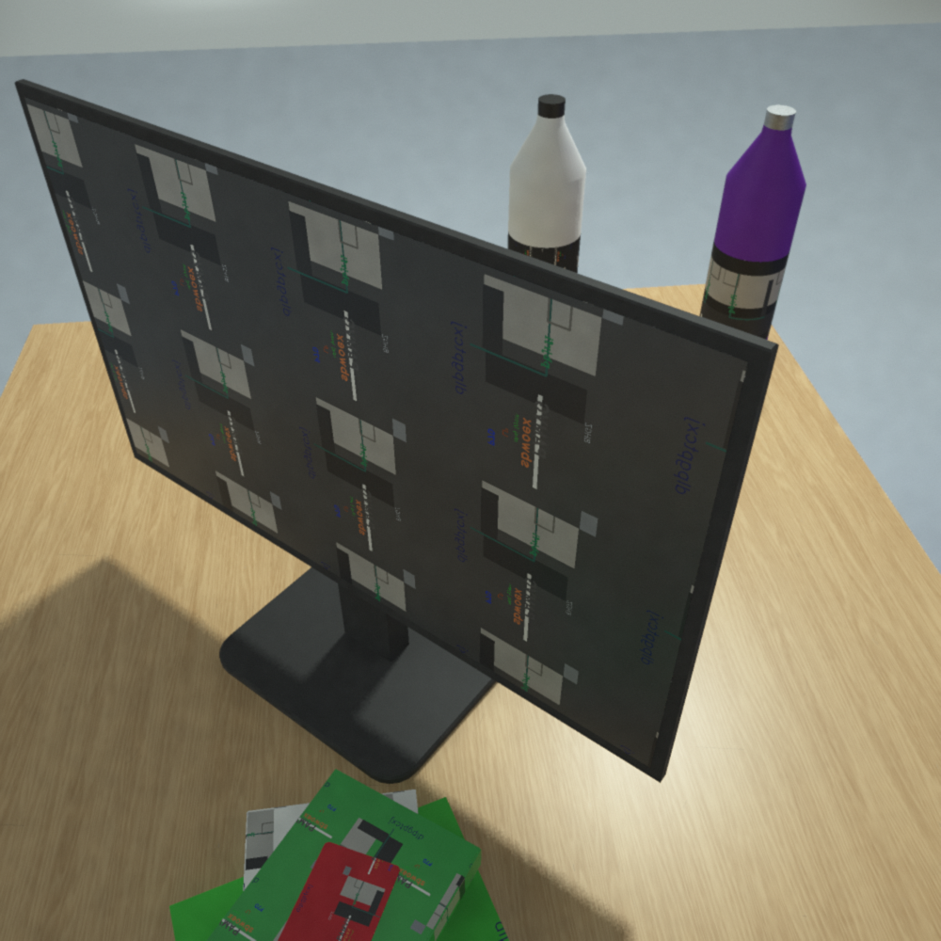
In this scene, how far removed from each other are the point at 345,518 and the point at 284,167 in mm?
3300

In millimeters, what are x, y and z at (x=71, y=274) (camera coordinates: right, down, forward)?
(-1320, -650, 3021)

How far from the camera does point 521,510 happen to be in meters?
0.556

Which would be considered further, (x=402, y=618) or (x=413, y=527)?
(x=402, y=618)

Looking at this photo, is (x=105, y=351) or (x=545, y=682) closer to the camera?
(x=545, y=682)

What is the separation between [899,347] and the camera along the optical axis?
2689 millimetres

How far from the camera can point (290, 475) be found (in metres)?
0.710

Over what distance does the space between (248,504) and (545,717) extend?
311 mm

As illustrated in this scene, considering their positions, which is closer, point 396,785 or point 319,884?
point 319,884

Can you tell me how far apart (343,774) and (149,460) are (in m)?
0.382

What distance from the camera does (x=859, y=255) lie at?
3112mm

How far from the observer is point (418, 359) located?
21.23 inches

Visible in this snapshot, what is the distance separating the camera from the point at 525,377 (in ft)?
1.613

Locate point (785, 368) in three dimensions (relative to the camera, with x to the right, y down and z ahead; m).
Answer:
(0.399, -0.129, 1.155)

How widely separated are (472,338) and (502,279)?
4.6 cm

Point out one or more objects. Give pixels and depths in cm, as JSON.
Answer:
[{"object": "bottle", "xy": [756, 229], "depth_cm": 102.0}]

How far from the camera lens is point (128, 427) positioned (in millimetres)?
853

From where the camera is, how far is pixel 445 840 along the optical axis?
1.990ft
